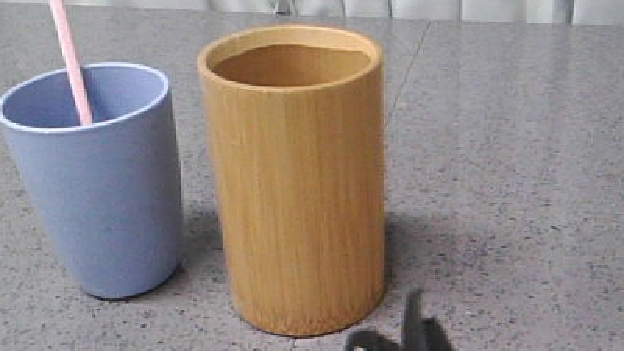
Q1. Quick check: width of the bamboo cylinder? No need to be exact. Use a full sentence.
A1. The breadth of the bamboo cylinder is about 76 millimeters.

Q2. Please tell me how long the bamboo cylinder is. No need to be exact. Use a full sentence.
A2. End to end, the bamboo cylinder spans about 150 millimeters.

